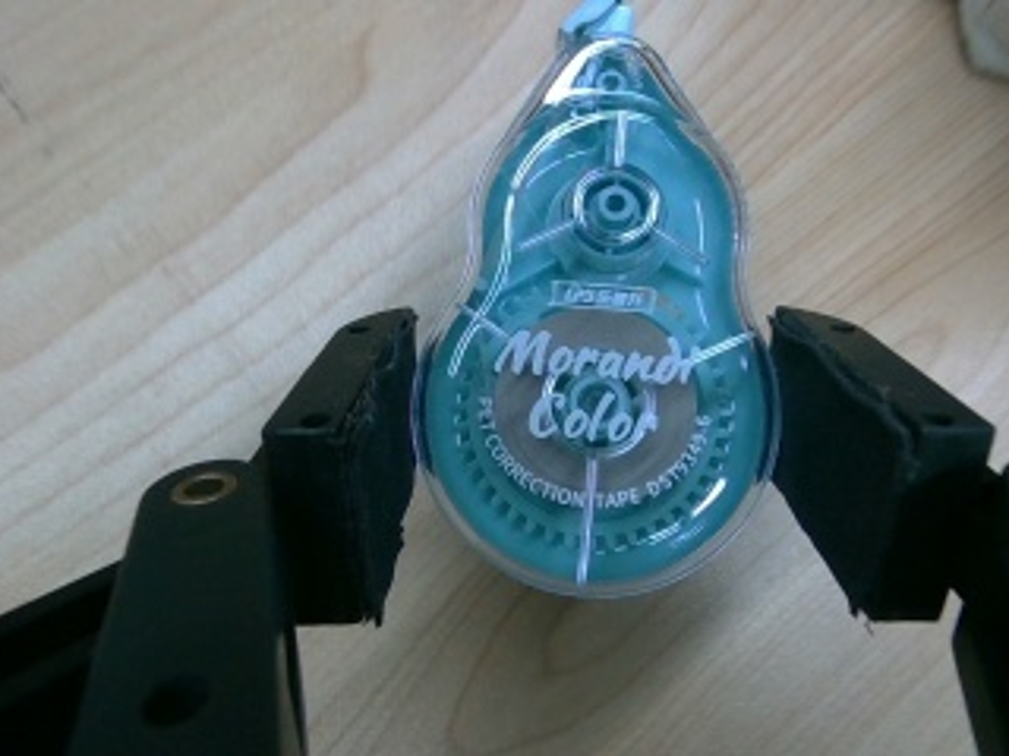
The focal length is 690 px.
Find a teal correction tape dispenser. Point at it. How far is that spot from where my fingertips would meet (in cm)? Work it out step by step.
Where the fingertips would meet: pixel (607, 417), depth ≈ 11.2 cm
Teal correction tape dispenser: pixel (597, 395), depth ≈ 8.9 cm
Forward = object depth − fingertip depth = 8.9 − 11.2 = -2.3 cm
Right of the fingertips ≈ -0.4 cm
Down from the fingertips ≈ -0.4 cm
Total distance = √(forward² + right² + down²) = √((-2.3)² + (-0.4)² + (-0.4)²) = 2.4 cm
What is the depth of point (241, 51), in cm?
15.2
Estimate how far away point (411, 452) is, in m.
0.098
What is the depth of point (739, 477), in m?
0.092
